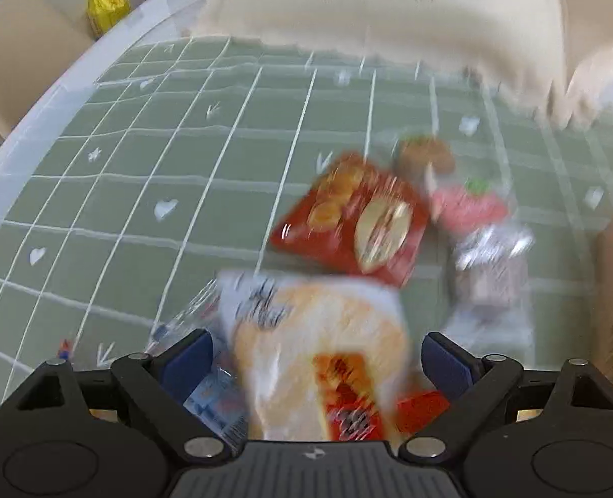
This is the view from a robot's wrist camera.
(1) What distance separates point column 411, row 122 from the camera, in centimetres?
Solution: 25.2 cm.
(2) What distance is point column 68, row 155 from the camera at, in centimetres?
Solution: 27.7 cm.
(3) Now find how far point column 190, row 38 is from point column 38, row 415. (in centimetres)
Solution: 41.9 cm.
